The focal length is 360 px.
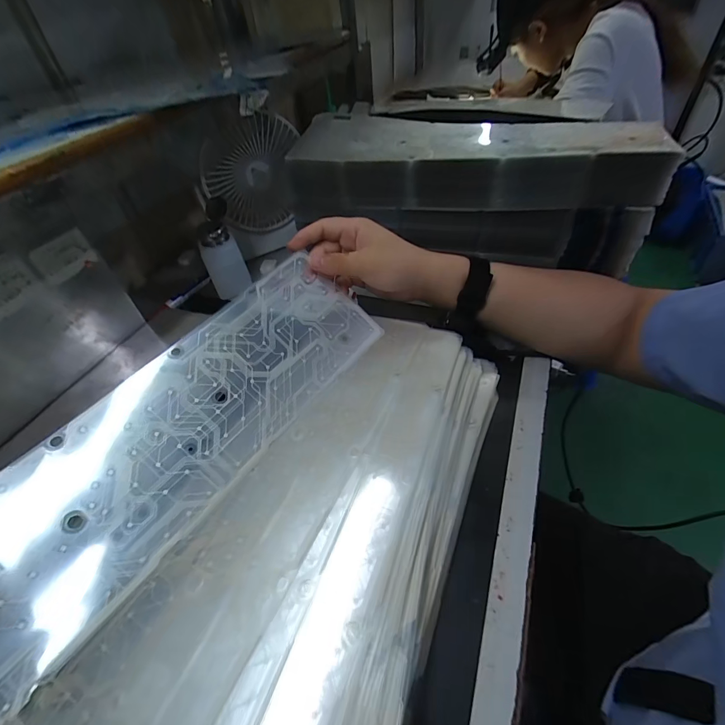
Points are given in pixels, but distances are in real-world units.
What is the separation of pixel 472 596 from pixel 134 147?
1.459 feet

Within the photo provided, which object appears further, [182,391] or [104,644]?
[182,391]

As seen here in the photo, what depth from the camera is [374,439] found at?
0.303 metres

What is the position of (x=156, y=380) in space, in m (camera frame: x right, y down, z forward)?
(-0.168, 0.014, 0.297)

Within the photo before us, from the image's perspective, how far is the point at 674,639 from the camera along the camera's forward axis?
13.97 inches

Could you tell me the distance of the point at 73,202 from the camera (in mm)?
548

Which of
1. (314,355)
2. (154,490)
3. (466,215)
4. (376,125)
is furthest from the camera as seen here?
(376,125)

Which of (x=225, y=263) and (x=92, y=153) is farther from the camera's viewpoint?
(x=225, y=263)

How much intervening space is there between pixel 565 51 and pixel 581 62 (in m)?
0.423

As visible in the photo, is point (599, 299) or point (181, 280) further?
point (181, 280)

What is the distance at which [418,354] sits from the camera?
1.175 feet

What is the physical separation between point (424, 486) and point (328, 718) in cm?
14.0

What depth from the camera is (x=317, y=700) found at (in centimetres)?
19.6

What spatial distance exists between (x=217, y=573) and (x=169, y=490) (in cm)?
7.2

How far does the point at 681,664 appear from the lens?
32.2cm

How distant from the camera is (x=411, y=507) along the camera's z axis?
0.260 m

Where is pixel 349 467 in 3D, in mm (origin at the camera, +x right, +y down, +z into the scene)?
(-10, 83, 288)

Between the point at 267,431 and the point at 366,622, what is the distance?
0.518 ft

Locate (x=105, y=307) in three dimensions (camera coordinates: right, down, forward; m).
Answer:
(-0.307, -0.066, 0.434)

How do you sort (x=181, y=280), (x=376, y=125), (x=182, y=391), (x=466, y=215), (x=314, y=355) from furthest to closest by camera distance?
(x=181, y=280) → (x=376, y=125) → (x=466, y=215) → (x=314, y=355) → (x=182, y=391)

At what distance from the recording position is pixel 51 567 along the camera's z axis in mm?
236

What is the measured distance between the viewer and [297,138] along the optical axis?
541 mm

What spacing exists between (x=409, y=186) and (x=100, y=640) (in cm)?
50.3
